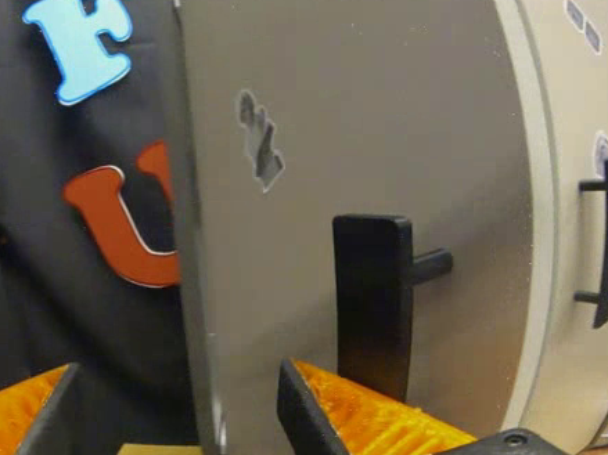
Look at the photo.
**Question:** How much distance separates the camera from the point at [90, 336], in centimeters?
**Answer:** 92.3

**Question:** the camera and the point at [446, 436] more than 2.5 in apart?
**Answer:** yep

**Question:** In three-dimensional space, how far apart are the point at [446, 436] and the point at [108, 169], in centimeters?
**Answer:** 90.1

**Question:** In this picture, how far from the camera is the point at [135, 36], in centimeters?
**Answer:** 82.0

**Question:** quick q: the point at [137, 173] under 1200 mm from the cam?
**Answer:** yep

